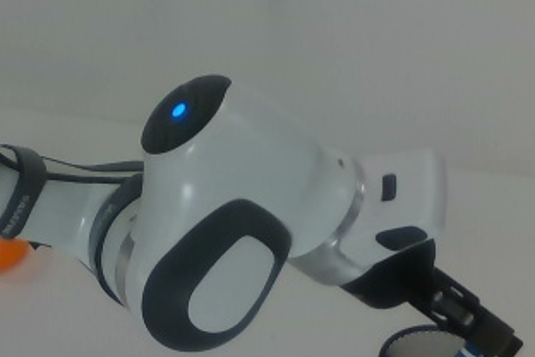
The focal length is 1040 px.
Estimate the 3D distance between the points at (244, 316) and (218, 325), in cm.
1.8
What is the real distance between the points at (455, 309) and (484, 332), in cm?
2.8
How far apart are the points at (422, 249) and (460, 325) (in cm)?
5.9
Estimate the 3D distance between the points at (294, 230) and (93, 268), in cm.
15.2
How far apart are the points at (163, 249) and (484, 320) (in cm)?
25.3
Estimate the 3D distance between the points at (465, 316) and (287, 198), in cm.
17.6
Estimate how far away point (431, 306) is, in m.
0.763
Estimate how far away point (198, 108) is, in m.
0.661
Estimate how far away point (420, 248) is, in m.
0.752
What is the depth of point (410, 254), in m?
0.745
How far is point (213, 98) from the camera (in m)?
0.661
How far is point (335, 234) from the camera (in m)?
0.704
